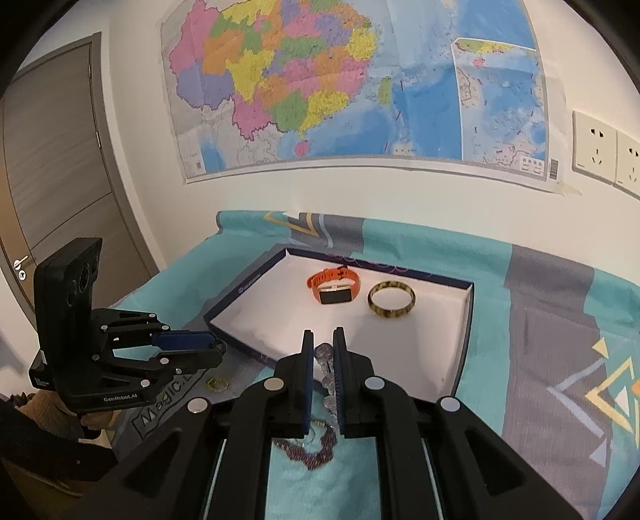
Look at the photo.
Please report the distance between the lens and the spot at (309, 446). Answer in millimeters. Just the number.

176

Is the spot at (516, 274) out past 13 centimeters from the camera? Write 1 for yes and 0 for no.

1

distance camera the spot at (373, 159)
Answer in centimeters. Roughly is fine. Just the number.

35

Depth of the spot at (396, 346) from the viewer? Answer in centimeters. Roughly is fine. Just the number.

25

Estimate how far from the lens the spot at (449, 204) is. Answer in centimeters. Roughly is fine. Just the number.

33

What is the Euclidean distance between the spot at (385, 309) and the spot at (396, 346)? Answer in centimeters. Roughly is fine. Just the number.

5

